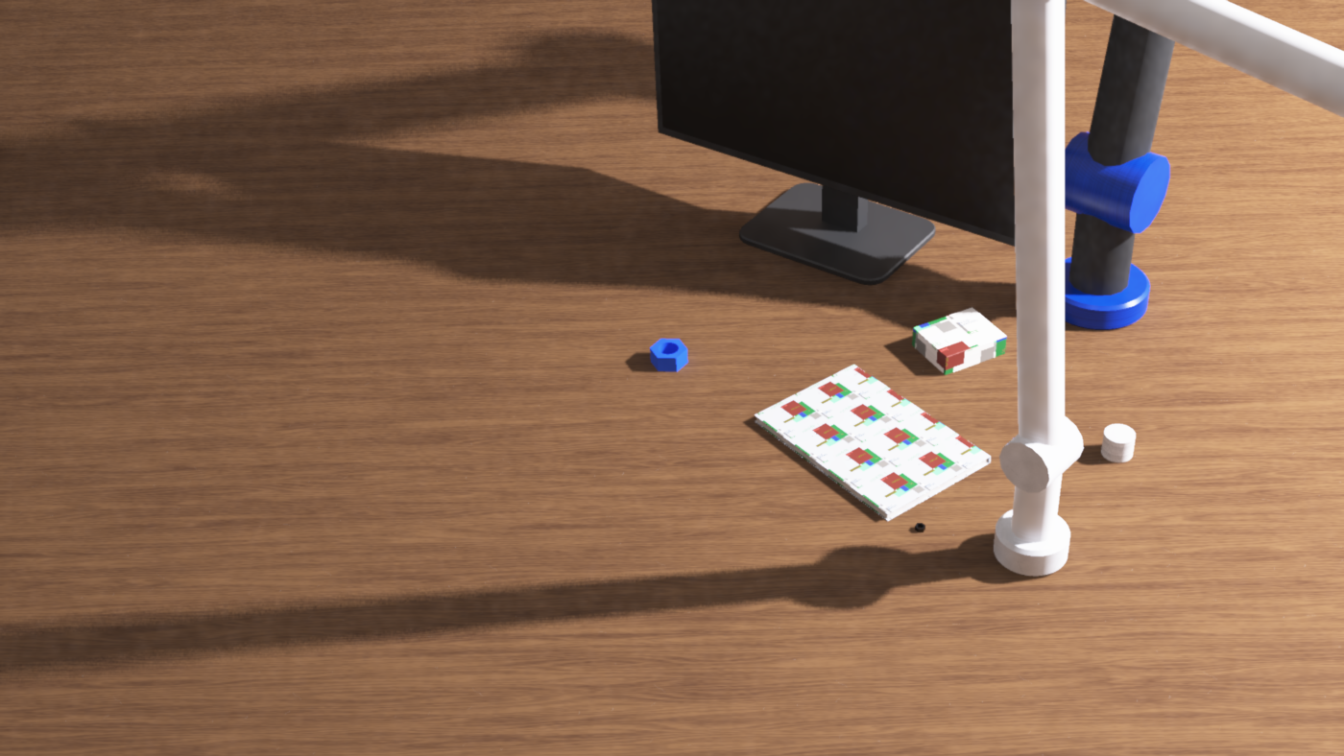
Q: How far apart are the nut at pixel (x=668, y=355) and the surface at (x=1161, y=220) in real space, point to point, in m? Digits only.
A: 0.71
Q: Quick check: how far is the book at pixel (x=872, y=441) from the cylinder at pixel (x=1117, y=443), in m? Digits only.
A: 0.26
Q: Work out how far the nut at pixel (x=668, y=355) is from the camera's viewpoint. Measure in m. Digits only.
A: 2.08
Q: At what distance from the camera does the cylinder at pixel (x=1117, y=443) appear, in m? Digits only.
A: 1.90
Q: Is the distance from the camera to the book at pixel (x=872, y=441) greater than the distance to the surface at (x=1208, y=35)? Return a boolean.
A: true
